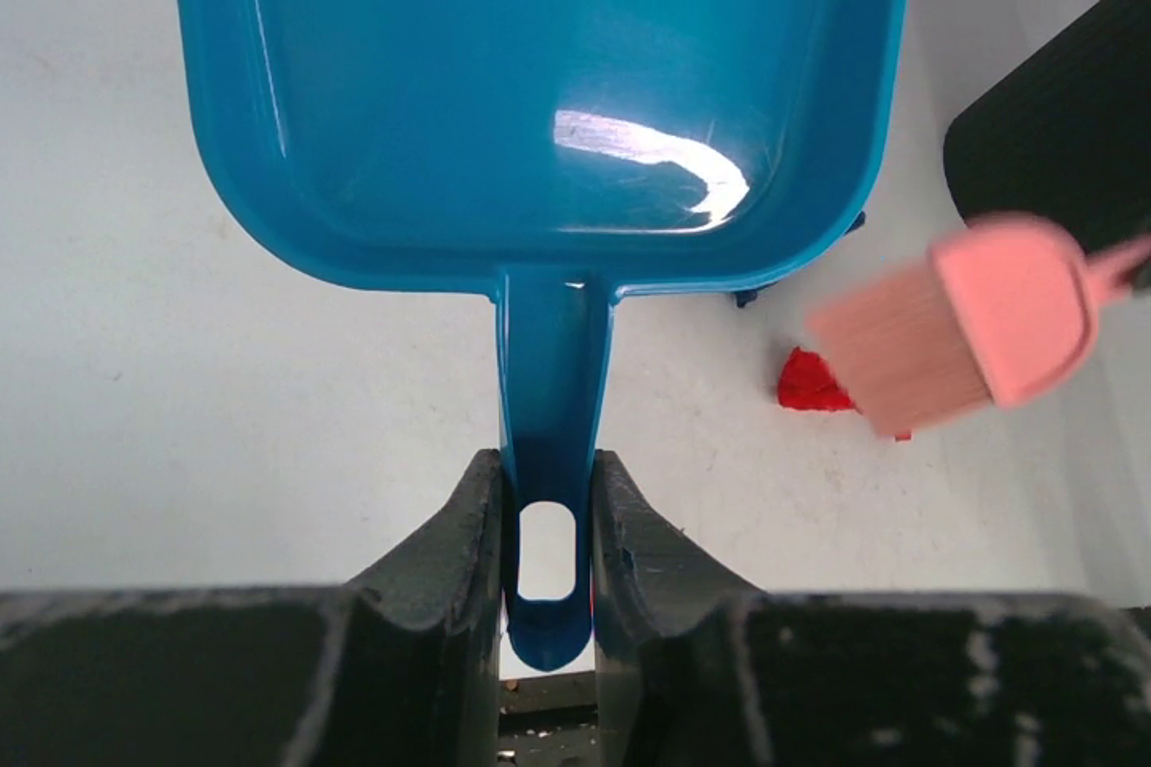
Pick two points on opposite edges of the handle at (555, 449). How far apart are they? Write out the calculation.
Real size ≈ 7.3 cm
Endpoints: (555, 275), (555, 667)
Apparent size = 667 - 275 = 392 px
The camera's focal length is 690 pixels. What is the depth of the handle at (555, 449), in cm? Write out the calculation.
Distance from the camera = focal length × real size / apparent size = 690 × 7.3 / 392 = 12.8 cm
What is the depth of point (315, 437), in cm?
35.3
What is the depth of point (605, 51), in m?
0.125
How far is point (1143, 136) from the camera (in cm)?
46.6
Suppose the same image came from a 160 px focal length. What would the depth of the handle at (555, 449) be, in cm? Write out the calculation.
Distance from the camera = focal length × real size / apparent size = 160 × 7.3 / 392 = 3.0 cm
